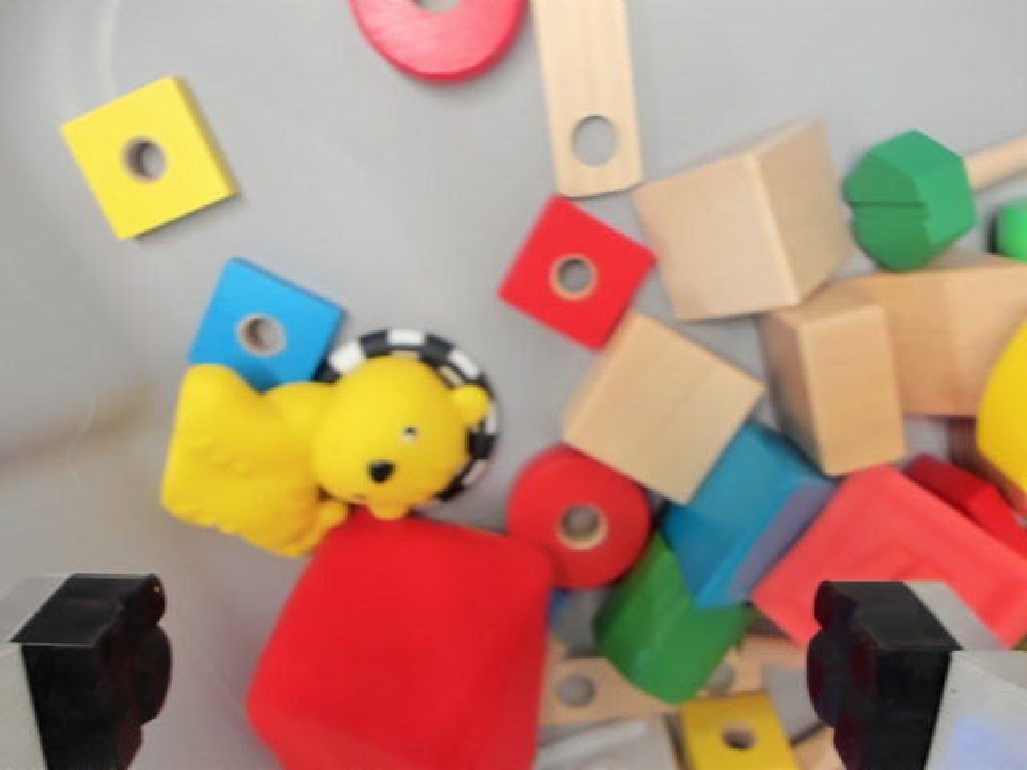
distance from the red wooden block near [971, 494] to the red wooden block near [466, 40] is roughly 0.192 meters
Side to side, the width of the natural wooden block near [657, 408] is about 0.046 meters.
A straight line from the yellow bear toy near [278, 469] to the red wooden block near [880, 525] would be 0.168 meters long.
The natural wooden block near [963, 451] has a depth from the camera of 0.259 meters.
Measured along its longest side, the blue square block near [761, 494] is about 0.049 meters.
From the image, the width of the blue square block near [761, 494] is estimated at 0.031 meters.
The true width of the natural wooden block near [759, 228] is 0.055 meters.
